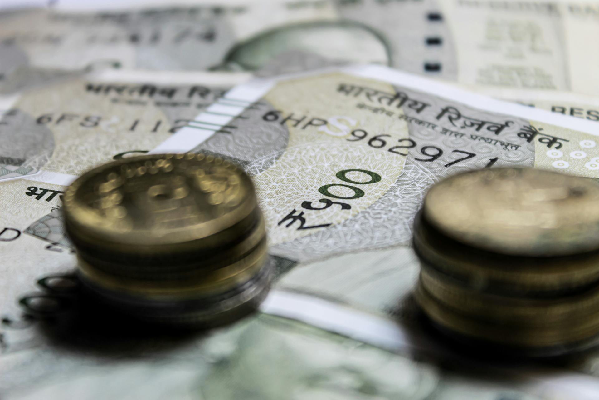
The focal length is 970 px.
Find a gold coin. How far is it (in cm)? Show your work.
Pixel: (179, 285)
Edge pixels: (84, 278), (258, 273)
Apparent span = sqrt((258 - 84)^2 + (278 - 273)^2) = 174 px
Real span ≈ 2.2 cm
Depth = focal length * real span / apparent span = 970 * 2.2 / 174 = 12.3 cm
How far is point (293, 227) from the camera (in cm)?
14.8
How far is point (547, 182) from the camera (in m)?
0.123
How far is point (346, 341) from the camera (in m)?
0.125
